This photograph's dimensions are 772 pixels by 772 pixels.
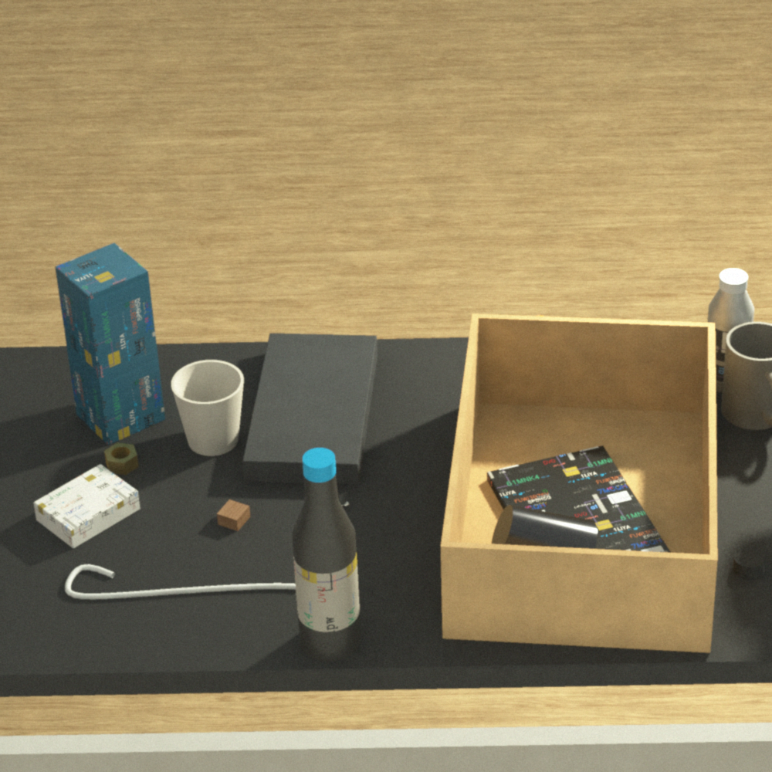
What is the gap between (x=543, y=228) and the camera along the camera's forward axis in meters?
4.006

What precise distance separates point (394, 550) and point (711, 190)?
194.3 cm

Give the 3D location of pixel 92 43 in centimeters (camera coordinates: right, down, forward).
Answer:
(-60.1, -70.1, 460.1)

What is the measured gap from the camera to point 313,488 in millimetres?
2071

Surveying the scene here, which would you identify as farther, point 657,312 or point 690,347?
point 657,312

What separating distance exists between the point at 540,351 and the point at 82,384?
49.9cm

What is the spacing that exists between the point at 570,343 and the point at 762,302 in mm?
1444

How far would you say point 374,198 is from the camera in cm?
410.1

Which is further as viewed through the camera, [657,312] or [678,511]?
[657,312]

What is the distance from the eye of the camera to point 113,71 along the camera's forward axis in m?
4.507

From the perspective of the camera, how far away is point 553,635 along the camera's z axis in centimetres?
218.6

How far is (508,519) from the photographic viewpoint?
219.3 centimetres

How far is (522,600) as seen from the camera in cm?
216.2

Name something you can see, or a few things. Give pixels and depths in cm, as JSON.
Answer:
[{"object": "box", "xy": [86, 506], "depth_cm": 234.1}]

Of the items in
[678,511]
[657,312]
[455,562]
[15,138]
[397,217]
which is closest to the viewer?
[455,562]

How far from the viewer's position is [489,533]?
2.322m

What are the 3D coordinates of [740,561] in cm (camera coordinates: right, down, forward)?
(35.6, 17.6, 225.4)

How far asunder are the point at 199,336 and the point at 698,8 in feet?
4.811
